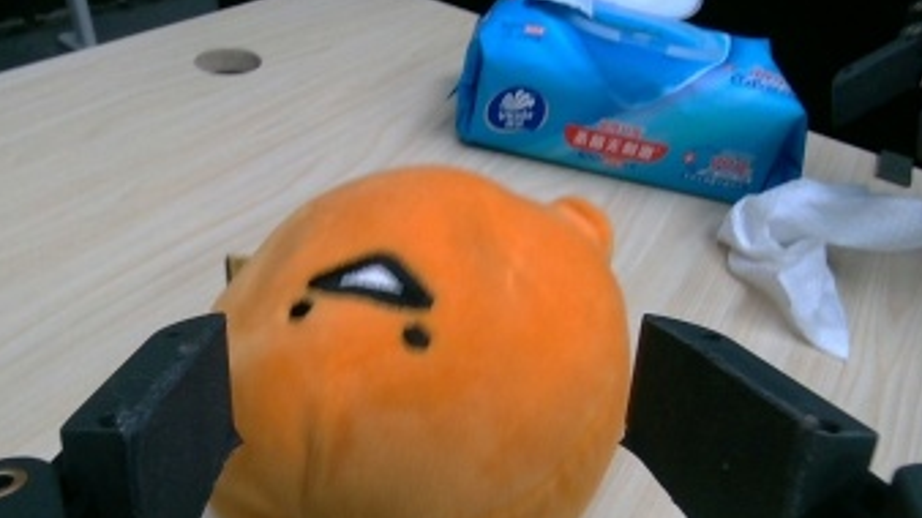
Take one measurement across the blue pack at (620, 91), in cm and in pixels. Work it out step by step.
Actual span ≈ 19.3 cm
Edges: (467, 56), (802, 134)
Span in the image = sqrt((802 - 467)^2 + (134 - 56)^2) = 344 px
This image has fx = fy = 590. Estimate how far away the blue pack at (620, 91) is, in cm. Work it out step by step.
Depth = focal length * actual span / span in the image = 590 * 19.3 / 344 = 33.1 cm
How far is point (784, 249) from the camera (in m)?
0.302
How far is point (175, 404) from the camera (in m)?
0.077
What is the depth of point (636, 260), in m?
0.318
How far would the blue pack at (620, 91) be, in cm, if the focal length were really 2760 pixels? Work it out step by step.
Depth = focal length * actual span / span in the image = 2760 * 19.3 / 344 = 154.8 cm
